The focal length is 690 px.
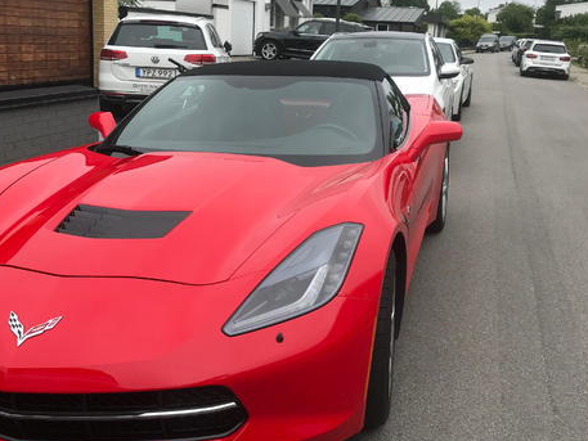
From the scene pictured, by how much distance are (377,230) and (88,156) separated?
68.7 inches

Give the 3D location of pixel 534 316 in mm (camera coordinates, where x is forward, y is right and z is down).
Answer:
(4098, 1426, 572)

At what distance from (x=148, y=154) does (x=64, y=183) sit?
1.54 feet

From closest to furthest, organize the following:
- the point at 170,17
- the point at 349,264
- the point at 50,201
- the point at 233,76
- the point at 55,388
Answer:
1. the point at 55,388
2. the point at 349,264
3. the point at 50,201
4. the point at 233,76
5. the point at 170,17

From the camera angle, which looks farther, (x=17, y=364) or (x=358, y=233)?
(x=358, y=233)

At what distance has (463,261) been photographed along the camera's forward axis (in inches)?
200

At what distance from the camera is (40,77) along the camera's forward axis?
1079 cm

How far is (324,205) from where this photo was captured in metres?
2.77

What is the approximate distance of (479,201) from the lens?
23.0 feet

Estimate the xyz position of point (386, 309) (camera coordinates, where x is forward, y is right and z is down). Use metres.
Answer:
(2.54, 0.34, 0.33)

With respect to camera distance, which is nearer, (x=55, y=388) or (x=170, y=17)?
(x=55, y=388)

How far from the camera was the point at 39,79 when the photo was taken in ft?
35.3

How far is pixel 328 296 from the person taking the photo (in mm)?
2310

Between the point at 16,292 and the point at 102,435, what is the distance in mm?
560

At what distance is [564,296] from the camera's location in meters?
4.43

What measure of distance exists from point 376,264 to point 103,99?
29.4 feet

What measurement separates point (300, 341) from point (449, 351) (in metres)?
1.66

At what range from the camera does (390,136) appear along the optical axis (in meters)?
3.64

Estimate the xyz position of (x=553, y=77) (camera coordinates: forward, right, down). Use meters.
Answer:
(30.31, 11.47, -6.30)

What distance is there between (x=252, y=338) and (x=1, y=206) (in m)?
1.41

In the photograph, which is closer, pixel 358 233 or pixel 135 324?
pixel 135 324

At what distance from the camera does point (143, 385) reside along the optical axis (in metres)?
2.06

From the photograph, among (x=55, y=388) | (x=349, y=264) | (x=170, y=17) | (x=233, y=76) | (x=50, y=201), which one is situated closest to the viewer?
(x=55, y=388)
